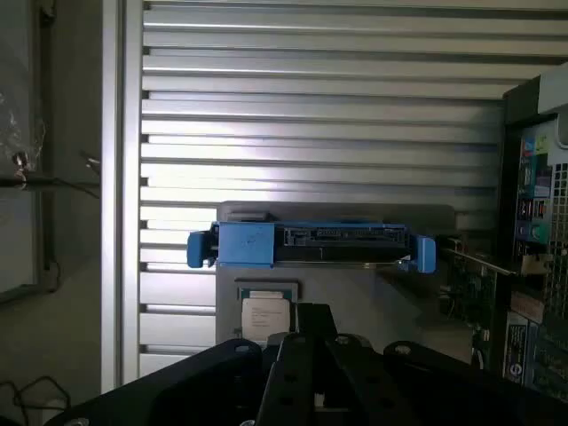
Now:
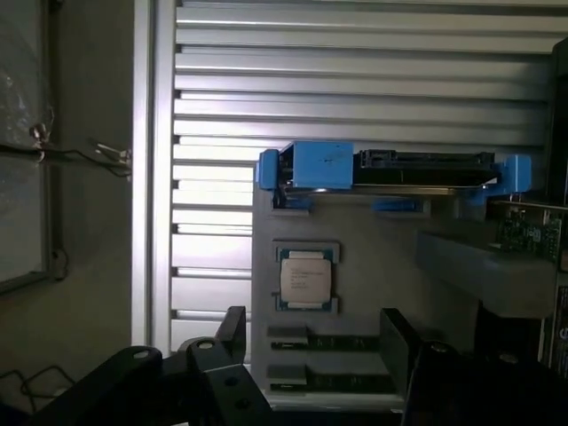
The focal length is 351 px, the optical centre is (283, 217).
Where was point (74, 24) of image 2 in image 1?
[66, 39]
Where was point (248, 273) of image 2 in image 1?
[214, 309]
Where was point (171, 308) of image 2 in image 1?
[140, 343]
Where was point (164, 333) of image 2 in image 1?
[133, 367]
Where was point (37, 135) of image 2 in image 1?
[20, 162]
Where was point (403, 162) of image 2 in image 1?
[322, 241]
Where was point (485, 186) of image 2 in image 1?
[401, 262]
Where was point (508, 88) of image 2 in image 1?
[463, 131]
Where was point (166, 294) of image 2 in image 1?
[134, 331]
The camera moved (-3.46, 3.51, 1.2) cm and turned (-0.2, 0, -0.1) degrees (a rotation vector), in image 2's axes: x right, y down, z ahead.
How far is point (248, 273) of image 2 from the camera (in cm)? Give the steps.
Match in image 1: (214, 309)
Lens distortion: small
Without the rotation = (214, 309) rotated by (0.2, 0, 0.1) degrees = (214, 308)
Parallax in y = 308 − 273 = 35 px
Pixels from centre = 308 − 217 = 91 px
Depth = (focal length × move down − pixels from centre × move ahead) / parallax = (351 × 3.51 − 91 × 1.2) / 35 = (1232.01 − 109.2) / 35 = 1122.81 / 35 = 32.1 cm
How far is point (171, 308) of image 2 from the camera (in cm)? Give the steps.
Match in image 1: (140, 343)
Lens distortion: small
Without the rotation = (140, 343) rotated by (0.2, 0, 0.1) degrees = (140, 341)
Parallax in y = 341 − 308 = 33 px
Pixels from centre = 341 − 217 = 124 px
Depth = (focal length × move down − pixels from centre × move ahead) / parallax = (351 × 3.51 − 124 × 1.2) / 33 = (1232.01 − 148.8) / 33 = 1083.21 / 33 = 32.8 cm
